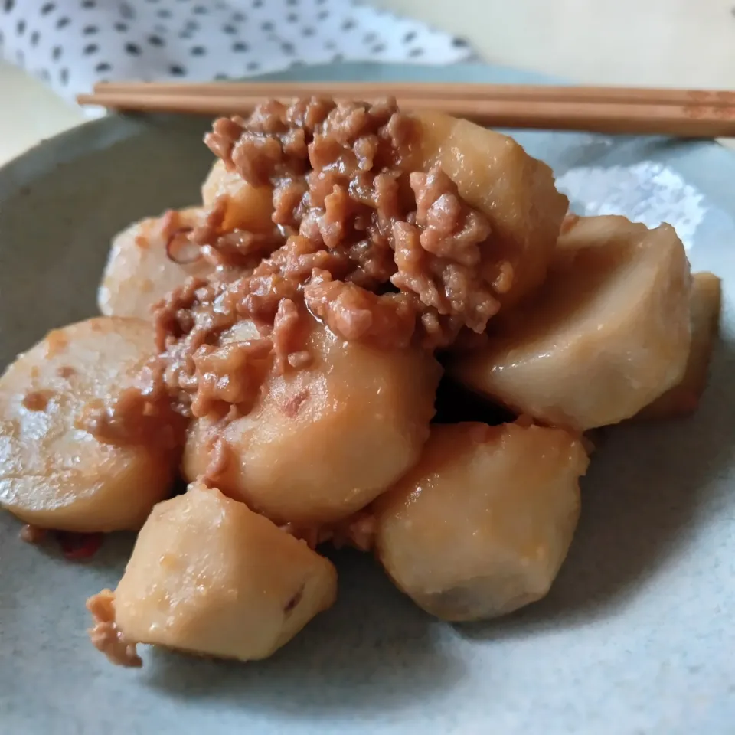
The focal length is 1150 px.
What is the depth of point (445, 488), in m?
0.194
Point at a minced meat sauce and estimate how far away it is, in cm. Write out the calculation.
Position in the image: (321, 254)
Endpoints: (100, 432), (443, 174)
Span in the image = √((443 − 100)² + (432 − 174)²) = 429 px
Actual span ≈ 7.5 cm
Distance from the camera = focal length × actual span ÷ span in the image = 1150 × 7.5 ÷ 429 = 20.1 cm
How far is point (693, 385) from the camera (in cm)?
21.0
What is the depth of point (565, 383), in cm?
19.0
